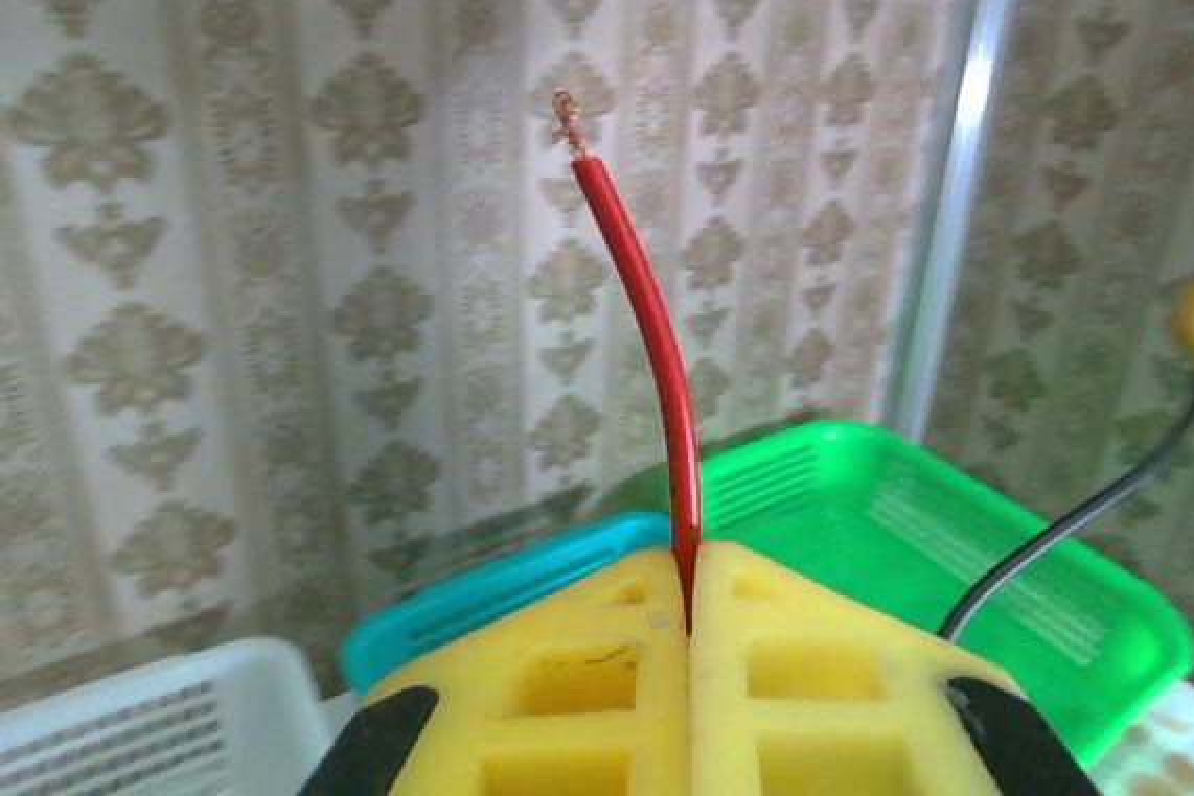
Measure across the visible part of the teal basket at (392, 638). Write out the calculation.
Actual size ≈ 25.2 cm
Opposite edges: (343, 667), (654, 514)
Size in pixels = √((654 - 343)² + (667 - 514)²) = 347 px
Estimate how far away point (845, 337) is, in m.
0.86
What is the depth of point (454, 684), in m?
0.07
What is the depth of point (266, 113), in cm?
46.1
